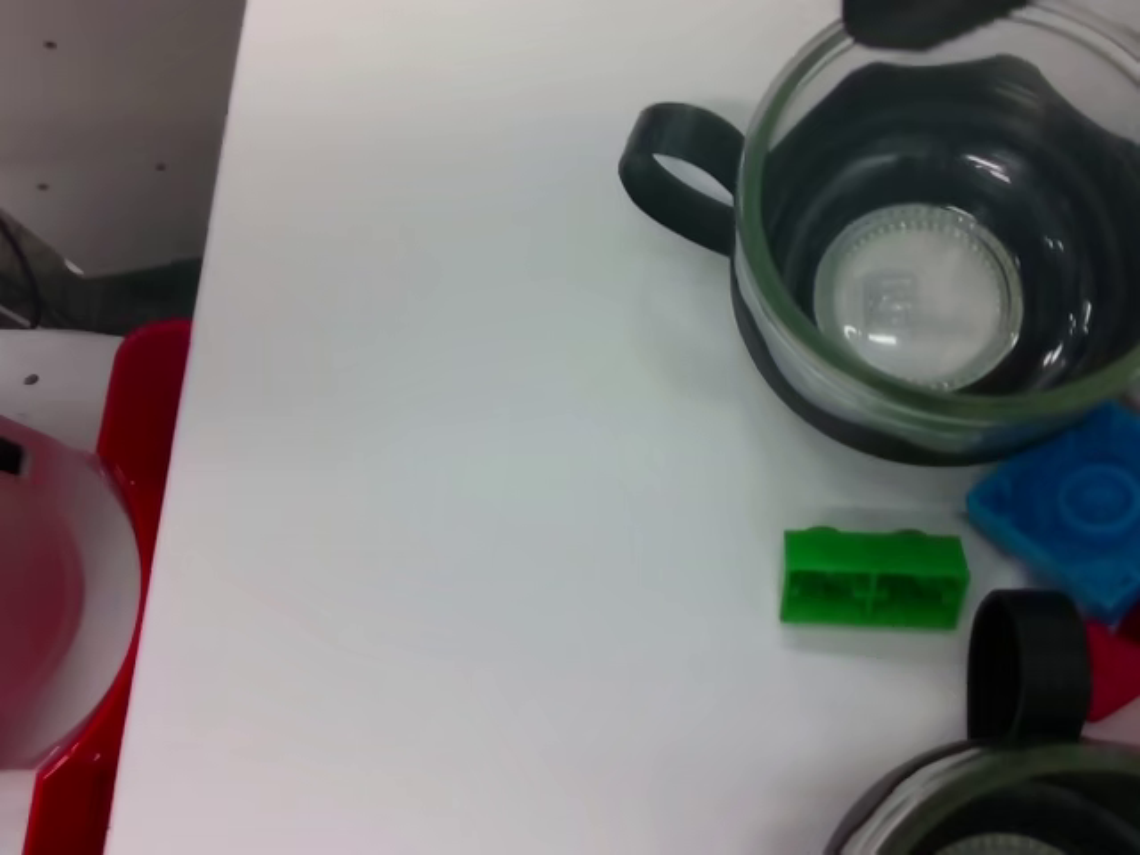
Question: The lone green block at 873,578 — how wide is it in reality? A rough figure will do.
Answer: Approx. 2 cm.

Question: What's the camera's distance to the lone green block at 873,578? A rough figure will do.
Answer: Approx. 20 cm.

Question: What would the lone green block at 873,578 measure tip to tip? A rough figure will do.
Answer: Approx. 3 cm.

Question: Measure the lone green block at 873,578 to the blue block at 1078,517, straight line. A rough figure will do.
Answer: Approx. 4 cm.

